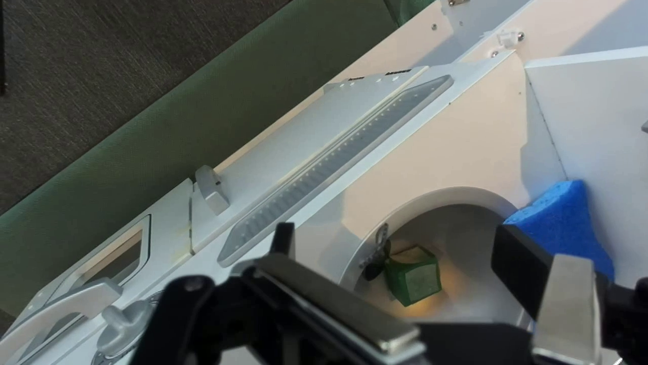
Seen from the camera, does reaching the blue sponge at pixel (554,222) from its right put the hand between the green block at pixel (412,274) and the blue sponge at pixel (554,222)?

no

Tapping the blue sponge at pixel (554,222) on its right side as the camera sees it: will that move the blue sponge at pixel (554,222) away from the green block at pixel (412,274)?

no

